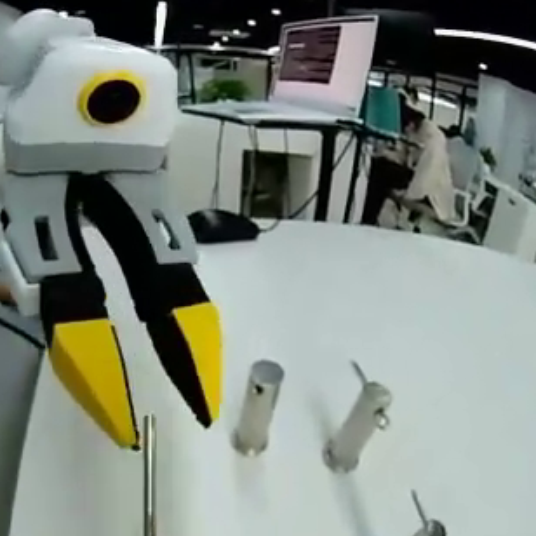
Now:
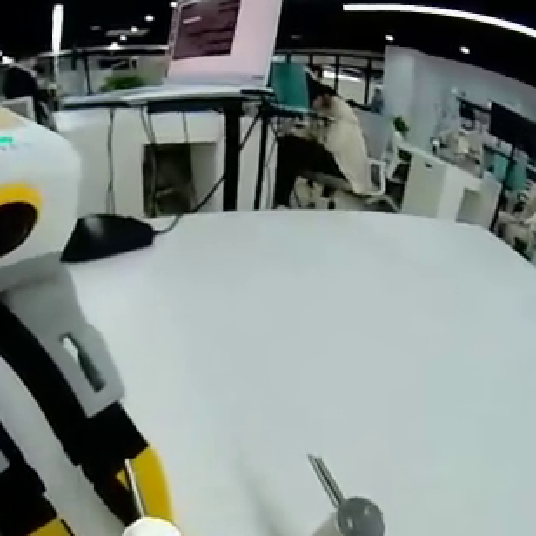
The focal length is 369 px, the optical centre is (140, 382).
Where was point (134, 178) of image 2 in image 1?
[235, 181]
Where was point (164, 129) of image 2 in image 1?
[267, 139]
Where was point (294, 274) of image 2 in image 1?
[364, 277]
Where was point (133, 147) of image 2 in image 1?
[237, 153]
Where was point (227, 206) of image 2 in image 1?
[317, 218]
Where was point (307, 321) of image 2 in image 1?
[367, 310]
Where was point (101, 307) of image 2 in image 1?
[217, 278]
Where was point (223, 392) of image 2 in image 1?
[301, 344]
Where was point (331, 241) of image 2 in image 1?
[399, 257]
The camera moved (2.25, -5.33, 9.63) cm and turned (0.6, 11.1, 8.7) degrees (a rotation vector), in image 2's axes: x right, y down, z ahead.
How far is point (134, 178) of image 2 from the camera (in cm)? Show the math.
Same point in image 1: (235, 181)
Lens distortion: too large to triangulate
Depth by eye ≈ 168.2 cm
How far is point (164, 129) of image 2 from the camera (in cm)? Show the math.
Same point in image 1: (267, 139)
Lens distortion: too large to triangulate
Depth by eye ≈ 157.7 cm
